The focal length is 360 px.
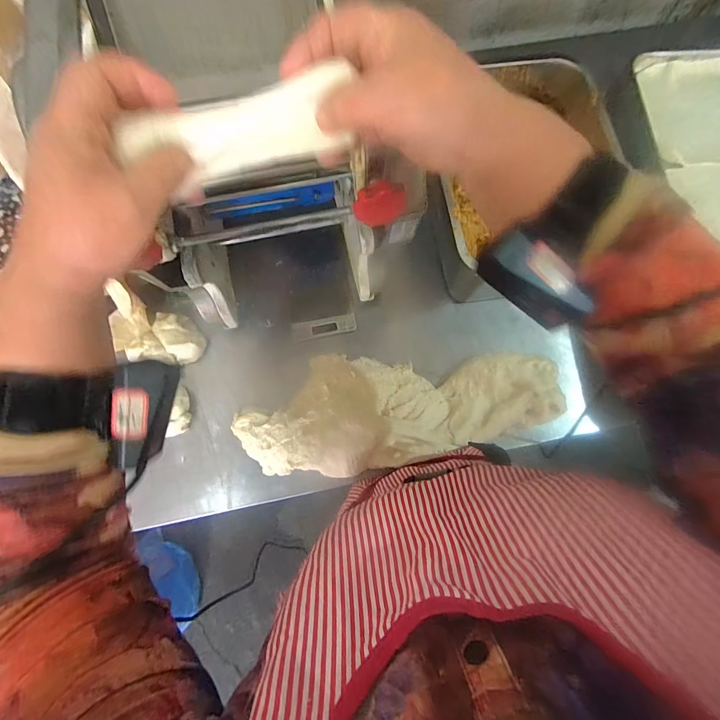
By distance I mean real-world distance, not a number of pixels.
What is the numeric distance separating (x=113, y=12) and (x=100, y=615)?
454 millimetres

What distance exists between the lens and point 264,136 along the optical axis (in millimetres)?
237

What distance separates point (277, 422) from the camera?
521 mm

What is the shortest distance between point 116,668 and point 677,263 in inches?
14.70

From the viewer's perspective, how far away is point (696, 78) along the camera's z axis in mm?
571

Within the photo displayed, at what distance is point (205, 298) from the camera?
1.677ft

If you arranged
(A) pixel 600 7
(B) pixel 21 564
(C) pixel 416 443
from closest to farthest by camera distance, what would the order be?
(B) pixel 21 564 → (C) pixel 416 443 → (A) pixel 600 7

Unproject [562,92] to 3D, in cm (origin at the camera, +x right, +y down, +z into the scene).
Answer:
(31.5, -41.7, 56.3)

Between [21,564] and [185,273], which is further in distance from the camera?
[185,273]

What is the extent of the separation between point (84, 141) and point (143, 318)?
16.80 inches

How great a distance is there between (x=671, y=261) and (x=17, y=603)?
0.403 m

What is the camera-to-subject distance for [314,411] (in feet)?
1.731

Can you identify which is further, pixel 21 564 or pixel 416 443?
pixel 416 443

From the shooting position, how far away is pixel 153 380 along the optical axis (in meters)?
0.224

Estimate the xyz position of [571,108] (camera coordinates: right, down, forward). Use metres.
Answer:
(0.330, -0.393, 0.565)

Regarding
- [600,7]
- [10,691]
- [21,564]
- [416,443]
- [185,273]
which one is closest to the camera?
[10,691]

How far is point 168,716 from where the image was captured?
18.6 cm

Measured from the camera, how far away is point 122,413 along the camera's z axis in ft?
0.727

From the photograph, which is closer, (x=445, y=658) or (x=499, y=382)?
(x=445, y=658)

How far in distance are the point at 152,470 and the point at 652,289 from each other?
603 millimetres

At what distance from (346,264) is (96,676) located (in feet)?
1.776

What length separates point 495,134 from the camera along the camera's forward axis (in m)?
0.197

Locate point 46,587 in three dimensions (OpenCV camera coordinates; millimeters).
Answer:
(-177, 129, 204)
